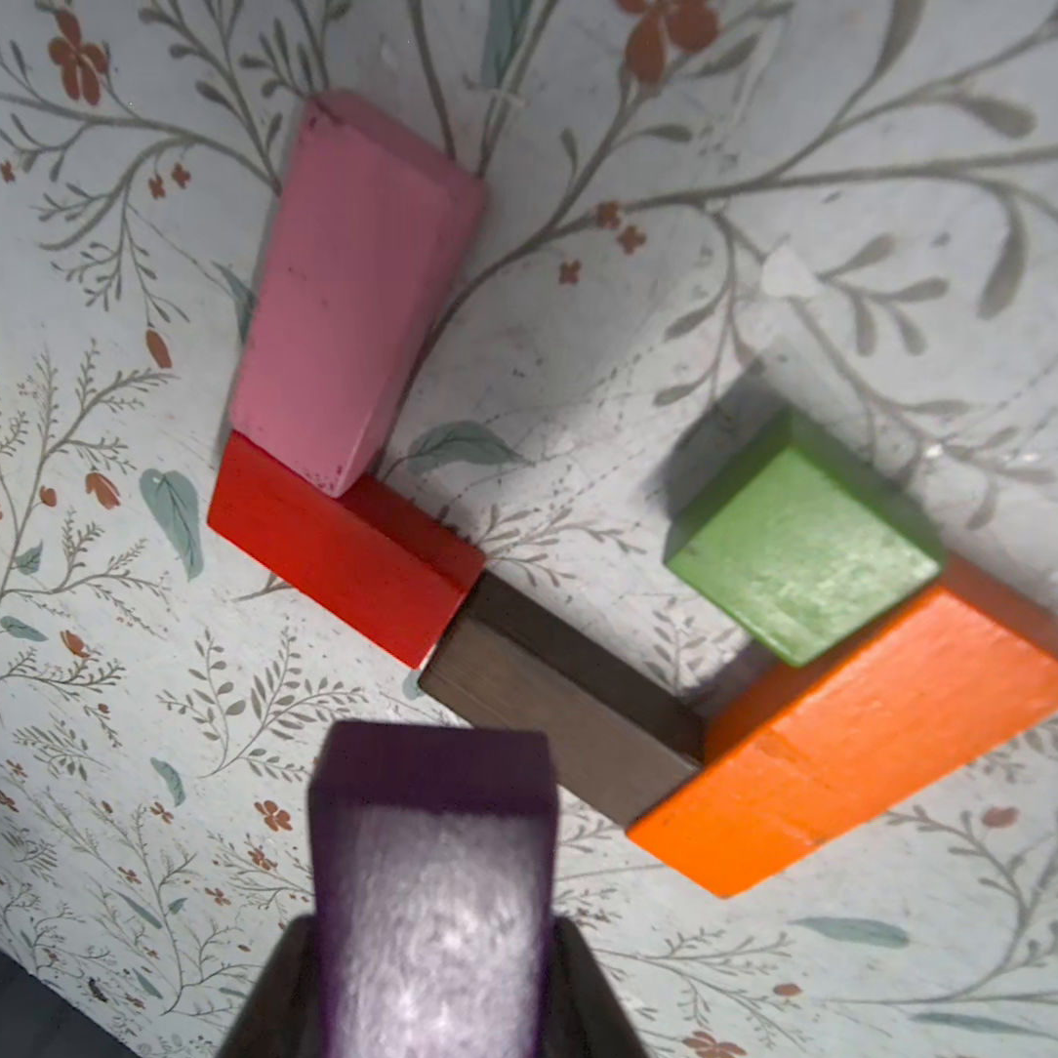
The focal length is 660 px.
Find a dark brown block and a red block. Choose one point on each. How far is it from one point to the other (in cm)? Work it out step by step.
Dark brown block: pixel (559, 698), depth ≈ 14.6 cm
Red block: pixel (343, 551), depth ≈ 14.7 cm
Gap in the image plane ≈ 5.7 cm
Depth gap = 14.7 - 14.6 = 0.1 cm
Total distance = √(gap in the image plane² + depth gap²) = √(5.7² + 0.1²) = 5.7 cm
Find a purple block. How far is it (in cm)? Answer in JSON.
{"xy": [434, 944], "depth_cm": 7.7}
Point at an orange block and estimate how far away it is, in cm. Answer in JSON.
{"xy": [872, 731], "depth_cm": 12.3}
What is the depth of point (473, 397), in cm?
13.2
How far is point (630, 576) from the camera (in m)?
0.140
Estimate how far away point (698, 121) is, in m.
0.096
